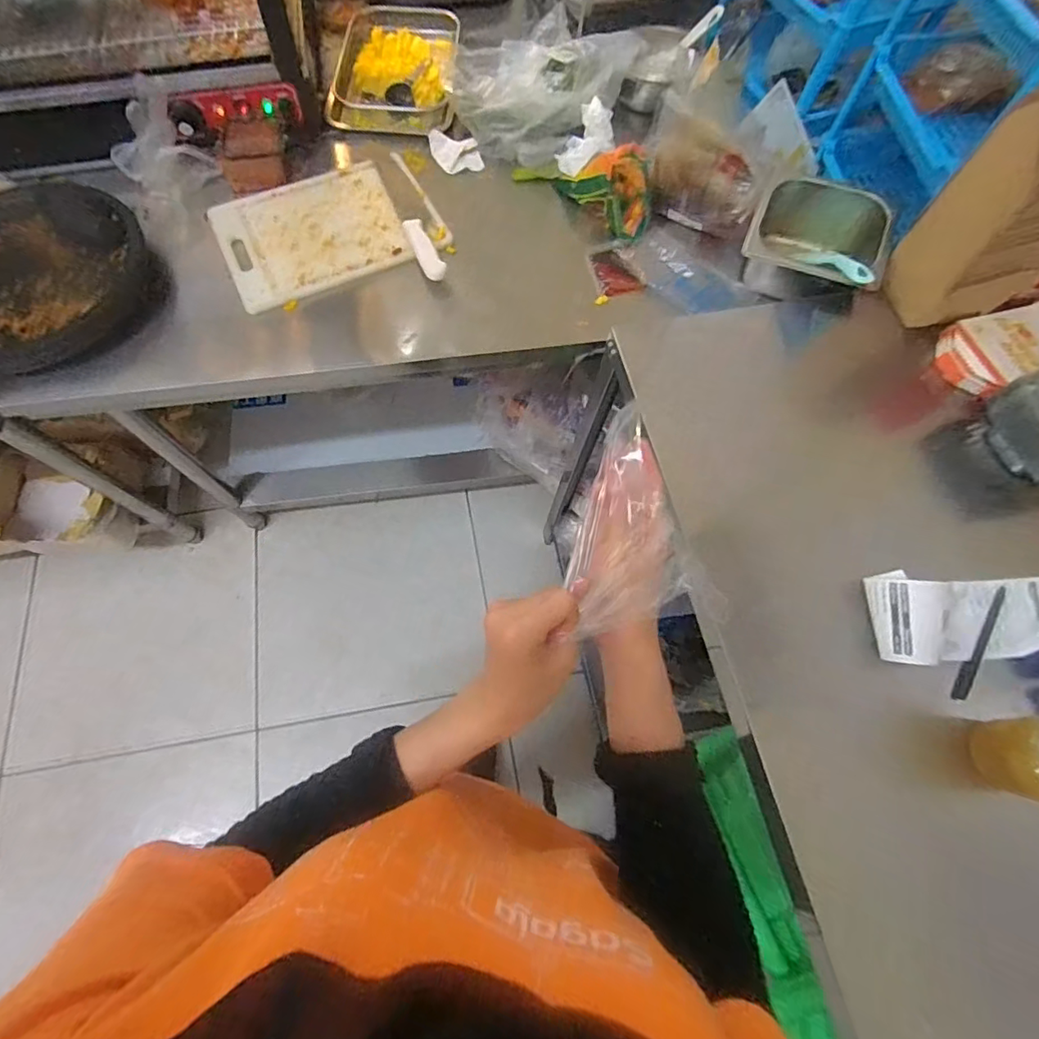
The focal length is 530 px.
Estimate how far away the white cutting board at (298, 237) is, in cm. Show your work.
Edges: (225, 265), (394, 205)
True span ≈ 29.6 cm
Span in the image = sqrt((394 - 225)^2 + (265 - 205)^2) = 179 px
Distance = focal length * true span / span in the image = 530 * 29.6 / 179 = 87.6 cm
